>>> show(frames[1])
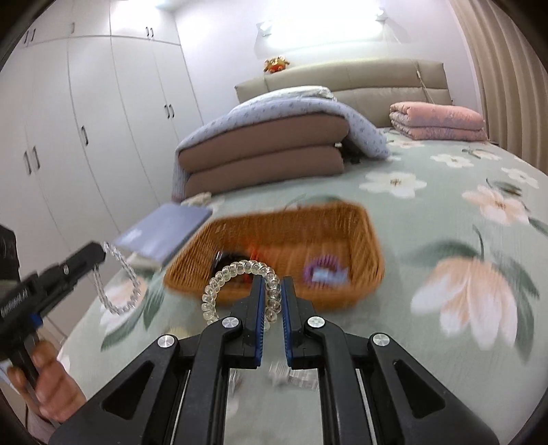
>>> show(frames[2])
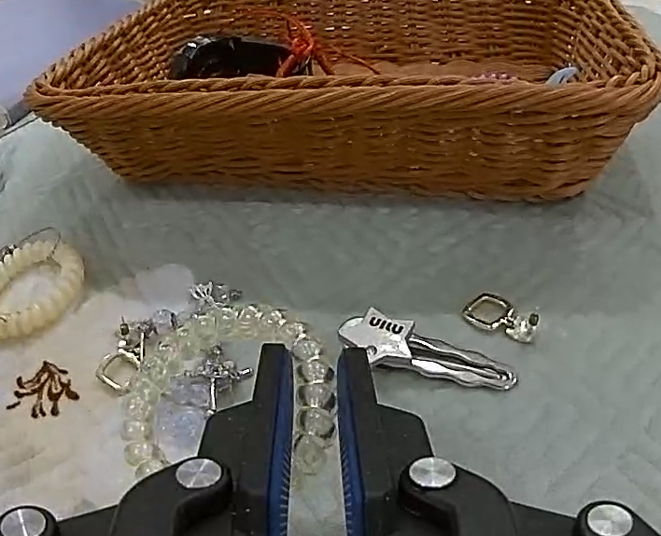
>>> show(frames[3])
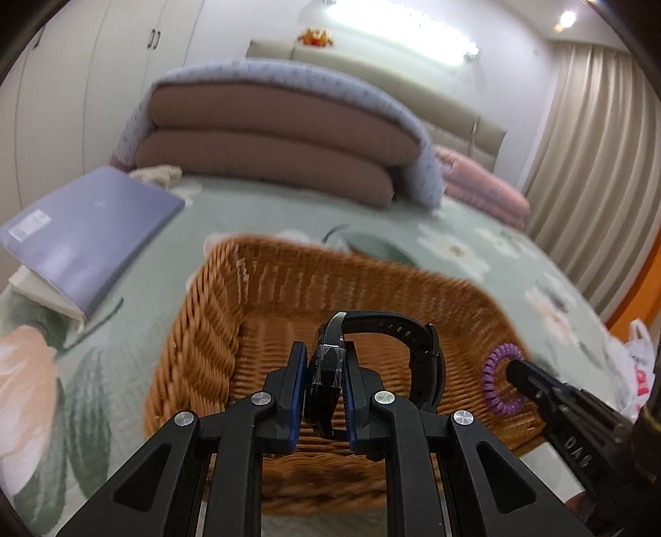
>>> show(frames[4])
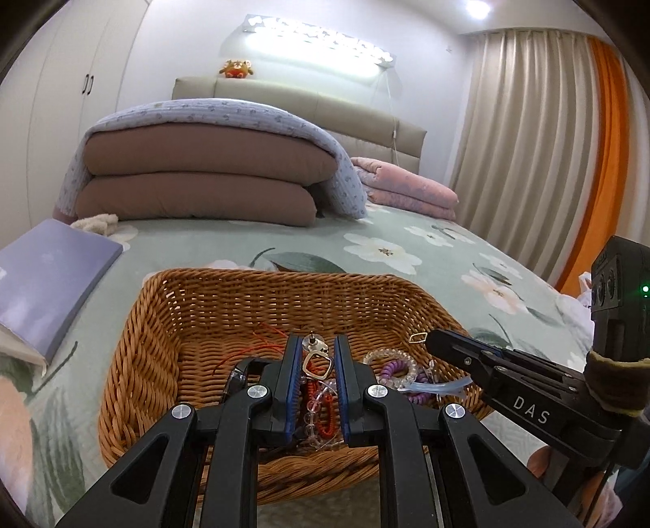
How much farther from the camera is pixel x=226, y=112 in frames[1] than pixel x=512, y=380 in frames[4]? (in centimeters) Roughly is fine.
173 cm.
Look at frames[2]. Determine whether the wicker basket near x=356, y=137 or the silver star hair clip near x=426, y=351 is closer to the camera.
The silver star hair clip.
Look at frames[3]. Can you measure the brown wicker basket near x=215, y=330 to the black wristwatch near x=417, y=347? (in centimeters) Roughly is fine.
12 cm.
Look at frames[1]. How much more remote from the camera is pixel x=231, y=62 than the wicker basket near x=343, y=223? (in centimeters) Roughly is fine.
119 cm.
